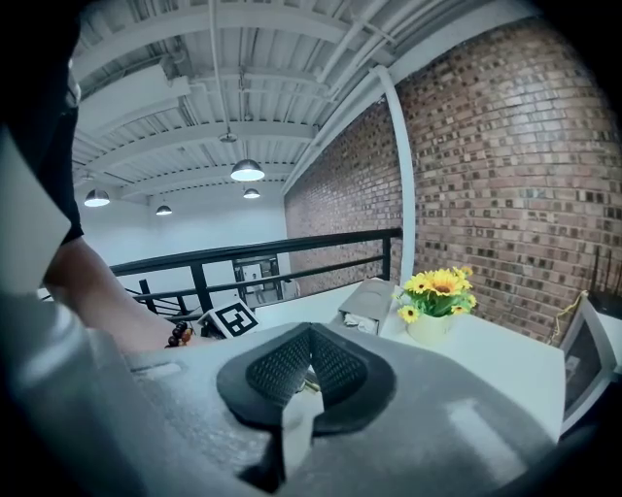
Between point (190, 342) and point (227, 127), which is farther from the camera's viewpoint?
point (227, 127)

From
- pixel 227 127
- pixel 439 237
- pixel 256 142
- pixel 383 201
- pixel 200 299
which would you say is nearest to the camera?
pixel 200 299

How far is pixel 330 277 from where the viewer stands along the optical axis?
9.118 feet

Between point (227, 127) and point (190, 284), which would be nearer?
point (227, 127)

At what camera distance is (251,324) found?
201mm

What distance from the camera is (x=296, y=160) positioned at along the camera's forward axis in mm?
3932

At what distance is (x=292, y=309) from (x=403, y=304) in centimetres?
41.0

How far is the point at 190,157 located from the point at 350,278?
14.427ft

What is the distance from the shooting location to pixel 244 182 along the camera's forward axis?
4.897 meters

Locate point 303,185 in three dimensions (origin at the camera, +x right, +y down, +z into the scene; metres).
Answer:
(-0.213, -1.629, 3.545)

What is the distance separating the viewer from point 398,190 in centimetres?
117.9

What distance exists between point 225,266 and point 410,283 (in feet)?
20.563

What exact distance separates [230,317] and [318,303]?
397 millimetres

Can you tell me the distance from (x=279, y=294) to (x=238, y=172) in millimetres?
5396

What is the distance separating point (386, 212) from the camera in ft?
4.481

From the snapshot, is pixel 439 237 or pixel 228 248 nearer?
pixel 228 248

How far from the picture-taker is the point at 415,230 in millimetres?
1088

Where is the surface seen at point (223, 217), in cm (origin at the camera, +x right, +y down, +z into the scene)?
(-330.4, -119.2, 490.7)

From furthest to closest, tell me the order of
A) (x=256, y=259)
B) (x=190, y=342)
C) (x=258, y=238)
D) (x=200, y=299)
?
(x=256, y=259)
(x=258, y=238)
(x=200, y=299)
(x=190, y=342)

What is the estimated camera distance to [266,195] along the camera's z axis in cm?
533.3

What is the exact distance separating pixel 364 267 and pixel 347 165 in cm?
139.0

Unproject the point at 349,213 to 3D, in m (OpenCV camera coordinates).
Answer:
(0.514, -0.510, 1.960)

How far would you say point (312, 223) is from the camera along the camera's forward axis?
3.296 meters
